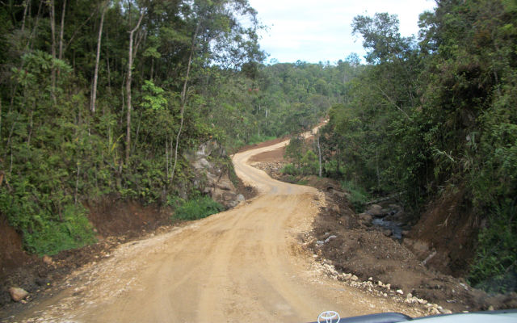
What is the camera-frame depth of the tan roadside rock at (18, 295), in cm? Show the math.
Edges: (9, 294), (29, 294)
Real size parallel to the image plane ≈ 34.7 cm
Apparent size = 29 − 9 = 20 px
Focal length ≈ 330 px
Distance from the camera = focal length × real size / apparent size = 330 × 34.7 / 20 = 572.6 cm
